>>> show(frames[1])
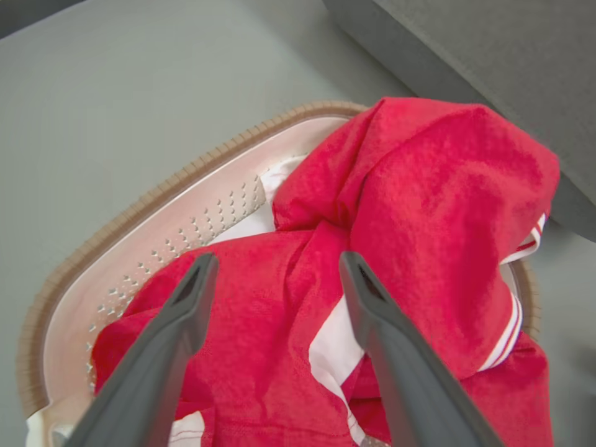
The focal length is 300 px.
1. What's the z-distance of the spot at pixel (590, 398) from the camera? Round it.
Looking through the camera, the spot at pixel (590, 398) is about 37 centimetres away.
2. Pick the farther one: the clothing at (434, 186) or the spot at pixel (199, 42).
Of the clothing at (434, 186) and the spot at pixel (199, 42), the one sitting further away is the spot at pixel (199, 42).
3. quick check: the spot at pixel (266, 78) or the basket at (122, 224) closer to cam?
Weighing the spot at pixel (266, 78) against the basket at (122, 224) for camera distance, the nearer is the basket at (122, 224).
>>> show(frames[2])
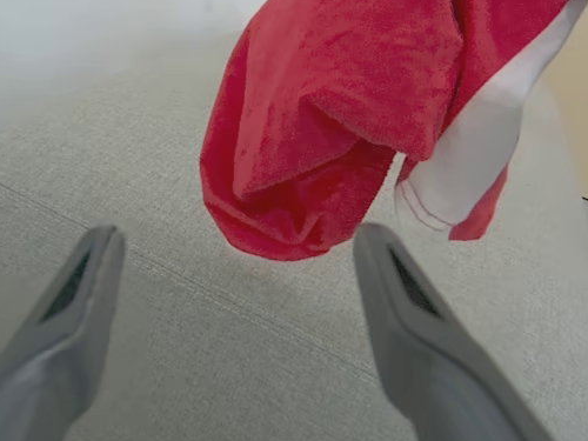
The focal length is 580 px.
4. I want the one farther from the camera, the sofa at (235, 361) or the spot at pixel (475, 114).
In this photo, of the sofa at (235, 361) and the spot at pixel (475, 114), the more distant one is the sofa at (235, 361).
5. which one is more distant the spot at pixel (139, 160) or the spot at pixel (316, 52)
In this photo, of the spot at pixel (139, 160) and the spot at pixel (316, 52), the more distant one is the spot at pixel (139, 160).
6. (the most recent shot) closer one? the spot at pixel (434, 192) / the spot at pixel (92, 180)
Of the spot at pixel (434, 192) and the spot at pixel (92, 180), the one in front from the camera's view is the spot at pixel (434, 192).
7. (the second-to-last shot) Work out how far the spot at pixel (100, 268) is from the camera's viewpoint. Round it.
Judging by eye, the spot at pixel (100, 268) is 18 centimetres from the camera.
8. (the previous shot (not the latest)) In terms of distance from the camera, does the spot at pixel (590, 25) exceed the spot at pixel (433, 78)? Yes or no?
No
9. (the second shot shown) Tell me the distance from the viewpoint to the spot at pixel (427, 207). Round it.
The picture puts the spot at pixel (427, 207) at a depth of 27 centimetres.
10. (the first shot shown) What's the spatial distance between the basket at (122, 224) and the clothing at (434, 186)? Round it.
Between the basket at (122, 224) and the clothing at (434, 186), the distance is 19 centimetres.
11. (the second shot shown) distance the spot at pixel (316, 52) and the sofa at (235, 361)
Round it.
Measured point to point, the spot at pixel (316, 52) and the sofa at (235, 361) are 21 centimetres apart.
